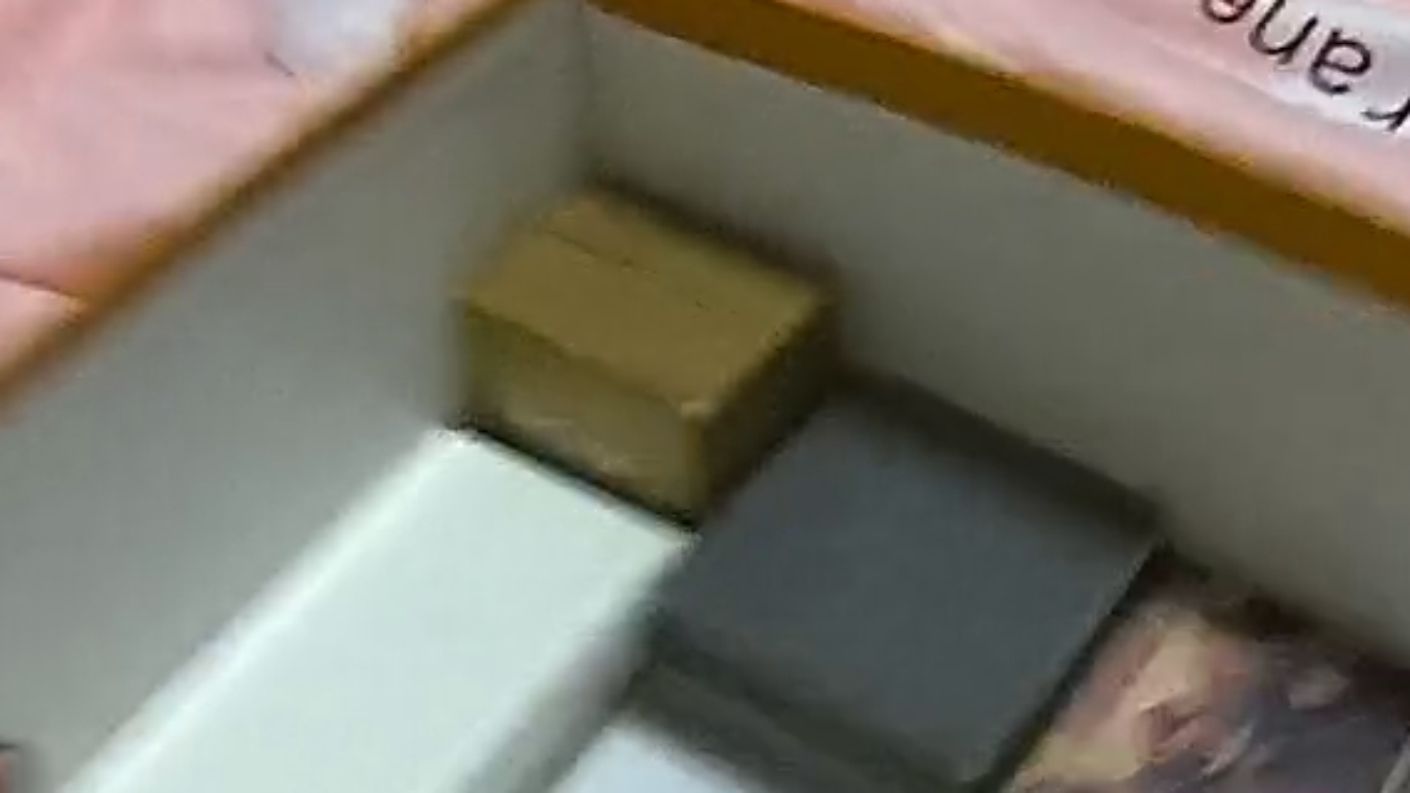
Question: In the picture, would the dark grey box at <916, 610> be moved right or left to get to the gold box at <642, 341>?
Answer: Left

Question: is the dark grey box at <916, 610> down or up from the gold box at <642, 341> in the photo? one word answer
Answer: Down

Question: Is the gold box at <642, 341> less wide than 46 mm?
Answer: No

